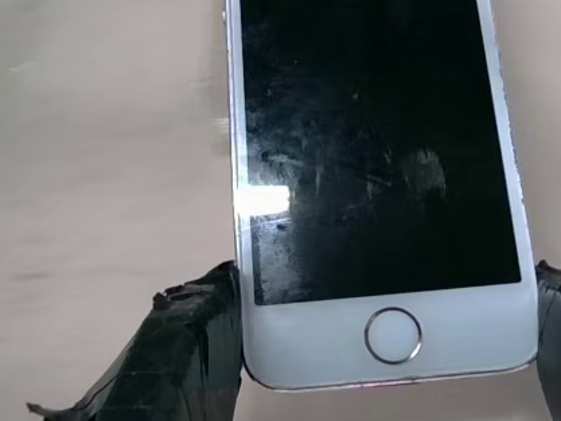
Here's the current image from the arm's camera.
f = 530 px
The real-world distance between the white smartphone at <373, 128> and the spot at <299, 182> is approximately 0.018 meters.
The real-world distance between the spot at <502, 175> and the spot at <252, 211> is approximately 0.048 meters.
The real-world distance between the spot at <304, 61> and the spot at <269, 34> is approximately 0.010 meters.
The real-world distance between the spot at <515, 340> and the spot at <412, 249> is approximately 0.025 meters.
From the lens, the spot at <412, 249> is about 0.095 meters away.
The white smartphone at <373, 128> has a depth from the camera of 0.103 meters.
